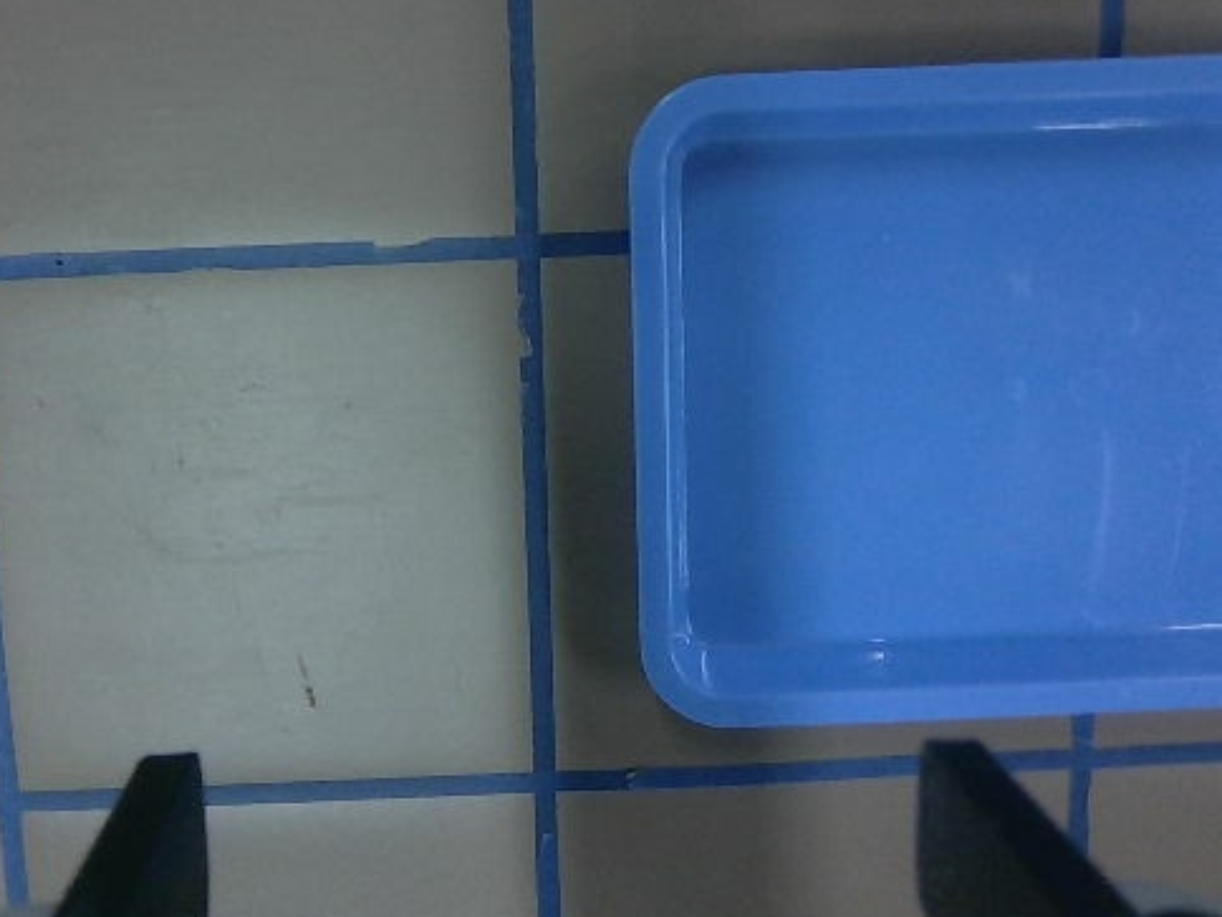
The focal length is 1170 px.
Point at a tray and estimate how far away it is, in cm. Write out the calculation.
Location: (950, 299)
Edges: (944, 69), (961, 715)
Size in the image = √((961 − 944)² + (715 − 69)²) = 646 px
Actual size ≈ 26.5 cm
Distance = focal length × actual size ÷ size in the image = 1170 × 26.5 ÷ 646 = 48.0 cm
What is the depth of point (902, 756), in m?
0.52
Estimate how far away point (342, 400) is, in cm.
49.9
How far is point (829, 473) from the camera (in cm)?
50.3
